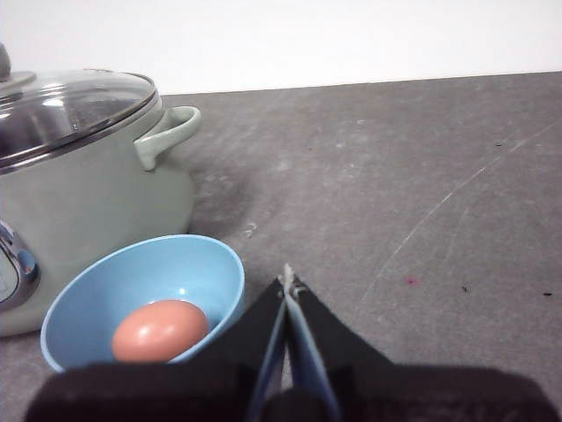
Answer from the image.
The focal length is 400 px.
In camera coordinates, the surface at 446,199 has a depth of 15 in.
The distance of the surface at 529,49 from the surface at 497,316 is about 22 in.
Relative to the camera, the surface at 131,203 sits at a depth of 12 in.
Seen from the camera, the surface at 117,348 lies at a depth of 10 in.
